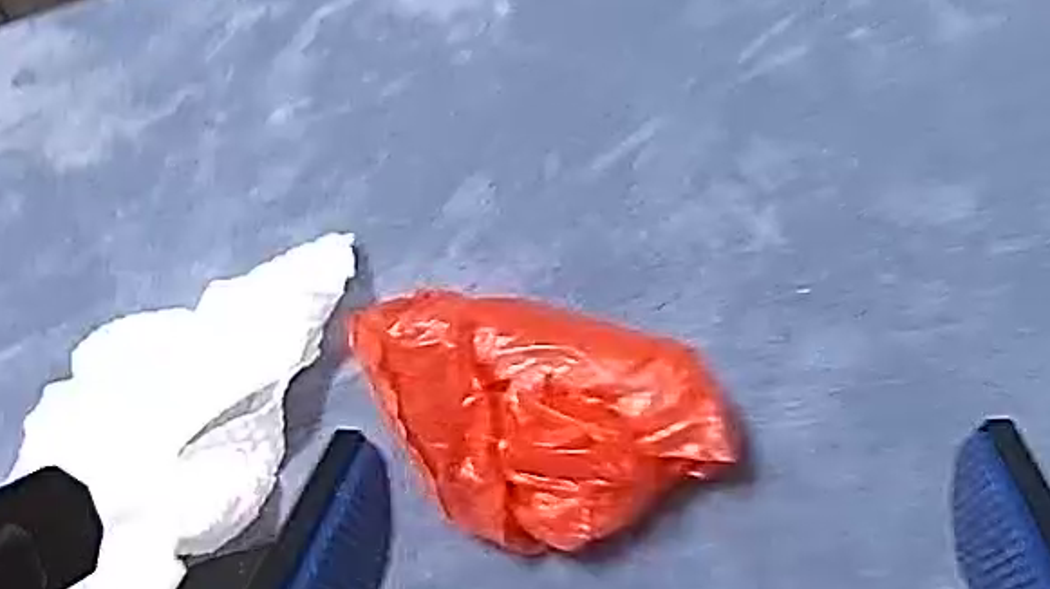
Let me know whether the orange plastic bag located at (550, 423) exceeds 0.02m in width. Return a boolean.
true
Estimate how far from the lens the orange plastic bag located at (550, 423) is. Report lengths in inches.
7.7
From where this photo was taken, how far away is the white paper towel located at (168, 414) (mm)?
239
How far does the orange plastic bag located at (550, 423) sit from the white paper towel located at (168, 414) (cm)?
10.5
